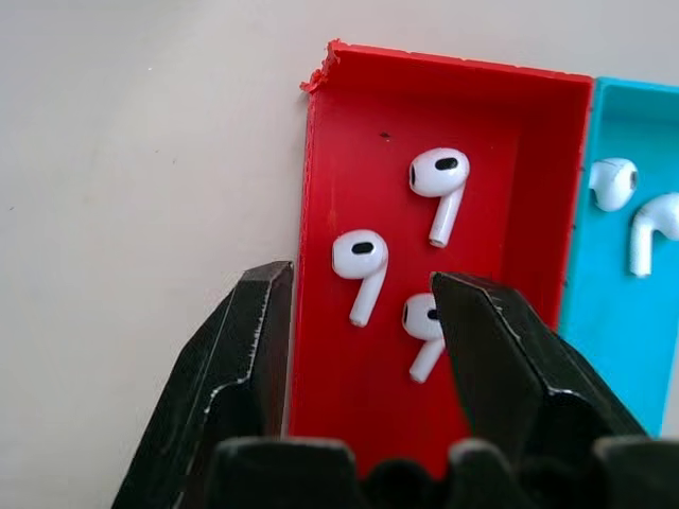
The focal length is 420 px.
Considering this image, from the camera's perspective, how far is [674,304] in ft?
0.517

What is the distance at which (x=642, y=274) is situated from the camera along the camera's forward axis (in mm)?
149

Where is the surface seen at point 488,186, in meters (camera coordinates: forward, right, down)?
(0.145, 0.054, -0.023)

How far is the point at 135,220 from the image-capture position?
0.418ft

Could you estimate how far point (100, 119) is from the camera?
0.122 metres

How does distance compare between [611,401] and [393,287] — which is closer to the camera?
[611,401]

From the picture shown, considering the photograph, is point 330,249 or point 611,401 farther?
point 330,249

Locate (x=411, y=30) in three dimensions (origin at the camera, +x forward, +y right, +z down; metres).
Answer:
(0.130, 0.024, -0.070)

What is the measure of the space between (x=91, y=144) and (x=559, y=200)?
13.9 cm

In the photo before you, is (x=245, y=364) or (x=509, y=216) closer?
(x=245, y=364)

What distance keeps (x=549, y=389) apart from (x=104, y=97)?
0.435ft

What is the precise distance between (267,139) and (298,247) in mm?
35

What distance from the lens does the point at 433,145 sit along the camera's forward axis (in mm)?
139

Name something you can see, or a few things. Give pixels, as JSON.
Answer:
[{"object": "red tray", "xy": [361, 415]}]

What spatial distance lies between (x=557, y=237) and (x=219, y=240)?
0.338 feet

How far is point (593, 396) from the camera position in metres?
0.061

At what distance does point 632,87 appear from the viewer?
114 millimetres

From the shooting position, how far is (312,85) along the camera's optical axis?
0.412 ft
